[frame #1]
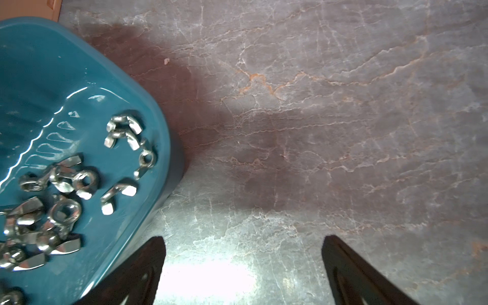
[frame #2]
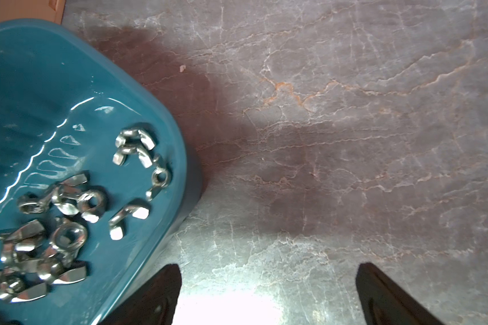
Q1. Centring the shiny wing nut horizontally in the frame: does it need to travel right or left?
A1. right

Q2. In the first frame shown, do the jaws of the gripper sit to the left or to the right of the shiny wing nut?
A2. right

